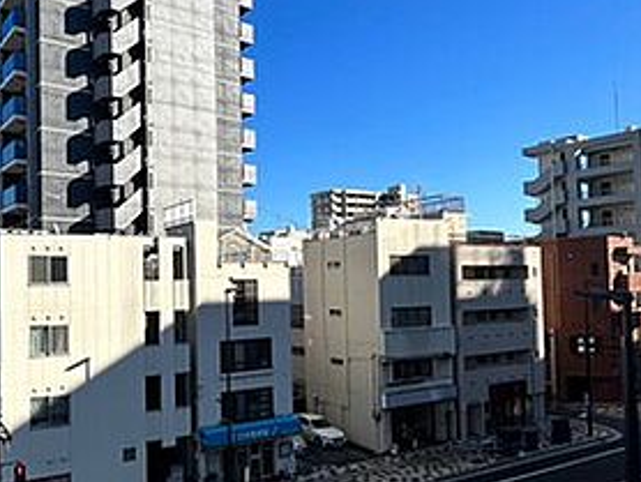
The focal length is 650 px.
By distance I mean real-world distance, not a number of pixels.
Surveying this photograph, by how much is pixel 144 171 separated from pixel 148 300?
16631 mm

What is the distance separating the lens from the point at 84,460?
2718 centimetres

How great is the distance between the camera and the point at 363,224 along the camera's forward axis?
141ft

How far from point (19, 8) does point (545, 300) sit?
49.5 m

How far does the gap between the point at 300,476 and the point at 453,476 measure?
7.86 m

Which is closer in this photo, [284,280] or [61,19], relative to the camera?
[284,280]

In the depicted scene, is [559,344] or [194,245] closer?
[194,245]

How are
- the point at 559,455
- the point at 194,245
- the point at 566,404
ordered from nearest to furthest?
the point at 194,245 → the point at 559,455 → the point at 566,404

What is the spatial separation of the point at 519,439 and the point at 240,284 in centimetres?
1925

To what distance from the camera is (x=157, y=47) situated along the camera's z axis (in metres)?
45.6

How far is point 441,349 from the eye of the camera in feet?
140

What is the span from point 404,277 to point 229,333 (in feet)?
44.1

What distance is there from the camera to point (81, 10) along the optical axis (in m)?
44.8

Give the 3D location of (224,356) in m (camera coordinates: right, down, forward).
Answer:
(-5.04, 5.92, 32.53)

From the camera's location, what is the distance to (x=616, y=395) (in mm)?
57567

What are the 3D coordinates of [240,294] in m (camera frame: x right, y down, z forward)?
(-4.35, 2.80, 33.64)

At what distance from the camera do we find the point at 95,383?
27910 millimetres

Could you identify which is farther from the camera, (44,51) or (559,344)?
(559,344)

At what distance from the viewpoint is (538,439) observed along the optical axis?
41.6 meters

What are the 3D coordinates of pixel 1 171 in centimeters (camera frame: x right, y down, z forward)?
(-2318, -507, 4373)

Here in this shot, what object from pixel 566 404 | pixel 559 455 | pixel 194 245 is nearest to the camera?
pixel 194 245

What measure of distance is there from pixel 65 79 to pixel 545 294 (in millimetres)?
43932

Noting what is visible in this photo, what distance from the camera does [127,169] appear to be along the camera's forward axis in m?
43.5
